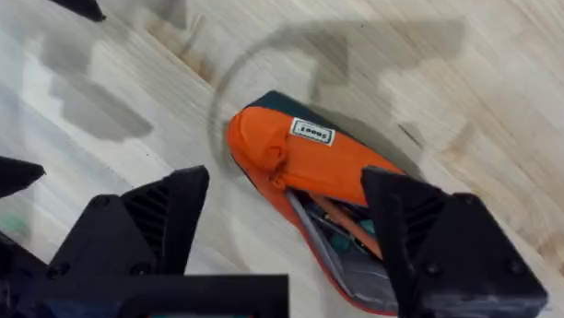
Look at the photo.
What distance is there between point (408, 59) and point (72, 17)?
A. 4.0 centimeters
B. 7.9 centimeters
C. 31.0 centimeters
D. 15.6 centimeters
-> C
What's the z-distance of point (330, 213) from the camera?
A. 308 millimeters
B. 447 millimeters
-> A
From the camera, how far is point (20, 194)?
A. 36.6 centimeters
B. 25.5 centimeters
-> A
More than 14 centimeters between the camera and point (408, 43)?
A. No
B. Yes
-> B
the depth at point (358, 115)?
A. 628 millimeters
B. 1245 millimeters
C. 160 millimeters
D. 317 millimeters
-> D
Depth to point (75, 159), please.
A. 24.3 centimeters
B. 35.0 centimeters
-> B
